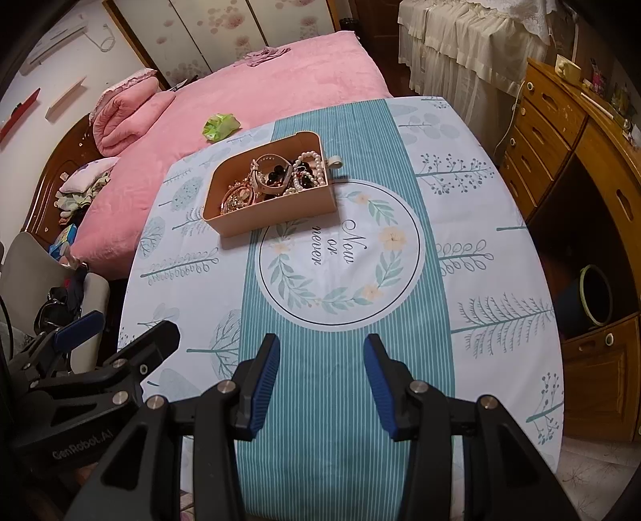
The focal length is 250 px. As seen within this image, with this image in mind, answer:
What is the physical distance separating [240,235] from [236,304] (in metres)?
0.10

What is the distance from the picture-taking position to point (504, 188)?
26.0 centimetres

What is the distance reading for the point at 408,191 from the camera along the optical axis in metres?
0.29

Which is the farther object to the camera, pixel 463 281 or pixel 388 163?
pixel 388 163

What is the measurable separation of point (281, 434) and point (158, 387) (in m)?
0.20

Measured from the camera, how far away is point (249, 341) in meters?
0.27

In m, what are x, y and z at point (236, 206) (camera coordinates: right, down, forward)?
(-0.128, -0.104, 0.341)

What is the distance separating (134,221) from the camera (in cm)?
69.6

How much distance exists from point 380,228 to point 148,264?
399 mm

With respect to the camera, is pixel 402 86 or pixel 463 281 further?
pixel 402 86

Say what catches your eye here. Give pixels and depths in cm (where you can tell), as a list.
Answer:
- peach tray (277, 214): 30.3 cm
- pink watch (264, 176)
- white pearl bracelet (317, 170)

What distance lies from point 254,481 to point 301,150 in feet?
1.50

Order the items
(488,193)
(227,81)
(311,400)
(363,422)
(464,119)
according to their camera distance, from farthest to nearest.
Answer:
(227,81), (464,119), (488,193), (311,400), (363,422)

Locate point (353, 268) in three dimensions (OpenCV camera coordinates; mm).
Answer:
(35, -9, 270)

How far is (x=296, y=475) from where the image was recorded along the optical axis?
194mm

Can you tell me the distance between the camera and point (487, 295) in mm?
220

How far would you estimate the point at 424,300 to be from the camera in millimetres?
237

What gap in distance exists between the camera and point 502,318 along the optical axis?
0.21 m
